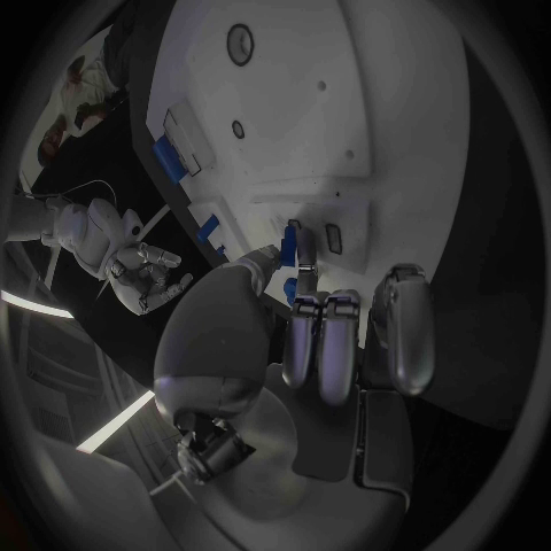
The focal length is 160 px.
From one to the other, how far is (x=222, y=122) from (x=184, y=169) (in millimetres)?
123

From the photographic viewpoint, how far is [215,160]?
0.151 m

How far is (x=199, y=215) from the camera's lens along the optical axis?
0.268 metres

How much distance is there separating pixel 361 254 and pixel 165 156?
0.833 feet

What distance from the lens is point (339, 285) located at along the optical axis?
0.163 meters

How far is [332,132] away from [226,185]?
0.472 ft

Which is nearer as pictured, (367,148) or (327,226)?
(367,148)

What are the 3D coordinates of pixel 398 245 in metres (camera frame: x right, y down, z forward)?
(0.082, -0.017, 0.086)

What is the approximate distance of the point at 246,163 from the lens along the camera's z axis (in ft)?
0.388

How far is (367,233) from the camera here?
92 mm

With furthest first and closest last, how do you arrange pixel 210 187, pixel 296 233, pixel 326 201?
pixel 210 187 > pixel 296 233 > pixel 326 201

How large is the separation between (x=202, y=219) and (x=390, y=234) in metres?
0.295

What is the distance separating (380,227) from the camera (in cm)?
8.9

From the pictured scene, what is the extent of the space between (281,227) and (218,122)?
0.319ft

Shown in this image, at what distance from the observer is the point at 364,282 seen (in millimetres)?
134

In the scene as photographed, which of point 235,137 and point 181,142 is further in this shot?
point 181,142

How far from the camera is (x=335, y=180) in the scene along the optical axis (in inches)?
3.57

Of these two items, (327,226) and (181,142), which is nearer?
(327,226)

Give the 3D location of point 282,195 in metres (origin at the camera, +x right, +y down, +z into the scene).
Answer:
(0.004, -0.056, 0.129)

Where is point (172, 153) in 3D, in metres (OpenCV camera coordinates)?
(-0.147, -0.138, 0.162)

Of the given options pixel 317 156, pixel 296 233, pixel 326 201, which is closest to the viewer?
pixel 317 156

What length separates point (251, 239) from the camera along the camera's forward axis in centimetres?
22.6

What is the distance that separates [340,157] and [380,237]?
0.053 metres
